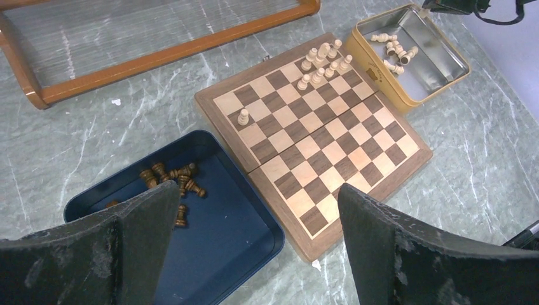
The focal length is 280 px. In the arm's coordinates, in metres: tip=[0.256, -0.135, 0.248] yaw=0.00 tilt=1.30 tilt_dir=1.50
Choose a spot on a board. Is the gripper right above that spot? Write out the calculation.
Board: pixel (326, 136)
Spot straight below the gripper: (223, 235)
Offset right in the picture ~ 0.146 m
Offset up in the picture ~ 0.151 m
Picture right, in the arm's axes = (cos(yaw), sin(yaw)) = (cos(0.00), sin(0.00)) = (1.000, 0.000)
Picture up, in the arm's axes = (-sin(yaw), cos(yaw)) = (0.000, 1.000)
Move = offset right * picture right + offset up * picture up = 0.146 * (1.000, 0.000) + 0.151 * (0.000, 1.000) = (0.146, 0.151) m
New position = tip + move = (0.256, -0.135) + (0.146, 0.151) = (0.402, 0.016) m
Distance to move = sqrt(0.146**2 + 0.151**2) = 0.210 m
Lined up (within 0.02 m)? 0.210 >= 0.02, so no
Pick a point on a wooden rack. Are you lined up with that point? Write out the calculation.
Wooden rack: pixel (44, 96)
Spot straight below the gripper: (223, 235)
Offset right in the picture ~ -0.247 m
Offset up in the picture ~ 0.163 m
Picture right, in the arm's axes = (cos(yaw), sin(yaw)) = (cos(0.00), sin(0.00)) = (1.000, 0.000)
Picture up, in the arm's axes = (-sin(yaw), cos(yaw)) = (0.000, 1.000)
Move = offset right * picture right + offset up * picture up = -0.247 * (1.000, 0.000) + 0.163 * (0.000, 1.000) = (-0.247, 0.163) m
New position = tip + move = (0.256, -0.135) + (-0.247, 0.163) = (0.009, 0.028) m
Distance to move = sqrt((-0.247)**2 + 0.163**2) = 0.296 m
Lined up (within 0.02 m)? 0.296 >= 0.02, so no
